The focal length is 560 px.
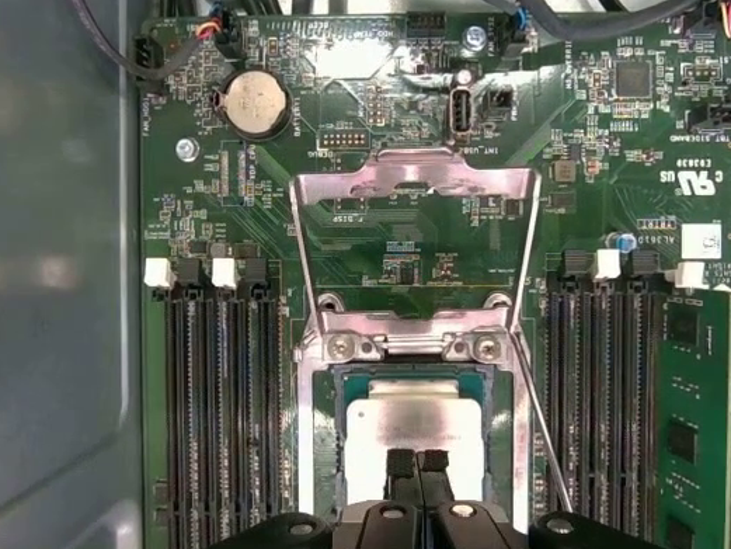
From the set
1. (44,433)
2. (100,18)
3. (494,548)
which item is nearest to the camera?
(494,548)

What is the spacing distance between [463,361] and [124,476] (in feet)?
0.38

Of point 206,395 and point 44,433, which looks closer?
point 44,433

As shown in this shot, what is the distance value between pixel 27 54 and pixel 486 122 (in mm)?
129

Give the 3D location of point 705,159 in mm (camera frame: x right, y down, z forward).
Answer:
(111, -38, 175)

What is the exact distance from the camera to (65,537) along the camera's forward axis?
0.15 meters

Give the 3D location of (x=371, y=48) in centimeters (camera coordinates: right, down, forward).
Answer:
(0.2, -7.4, 18.0)

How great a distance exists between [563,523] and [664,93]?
14.0 centimetres

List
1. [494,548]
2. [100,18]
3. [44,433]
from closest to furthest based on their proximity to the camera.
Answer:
[494,548] → [44,433] → [100,18]

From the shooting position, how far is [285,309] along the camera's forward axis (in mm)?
185

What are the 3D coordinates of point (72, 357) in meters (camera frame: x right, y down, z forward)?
(-0.080, 0.022, 0.154)

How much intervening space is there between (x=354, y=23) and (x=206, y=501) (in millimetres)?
165

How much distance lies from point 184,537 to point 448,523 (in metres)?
0.12

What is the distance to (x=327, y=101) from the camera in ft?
0.60

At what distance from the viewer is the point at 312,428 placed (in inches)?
7.23

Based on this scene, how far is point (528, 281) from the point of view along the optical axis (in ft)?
0.59

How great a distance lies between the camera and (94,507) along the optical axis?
166 mm

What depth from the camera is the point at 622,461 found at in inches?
7.02

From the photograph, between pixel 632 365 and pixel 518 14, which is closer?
pixel 518 14

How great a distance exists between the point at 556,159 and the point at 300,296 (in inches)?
3.73

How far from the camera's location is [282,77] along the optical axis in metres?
0.18

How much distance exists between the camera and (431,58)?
179 millimetres

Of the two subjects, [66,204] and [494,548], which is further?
[66,204]
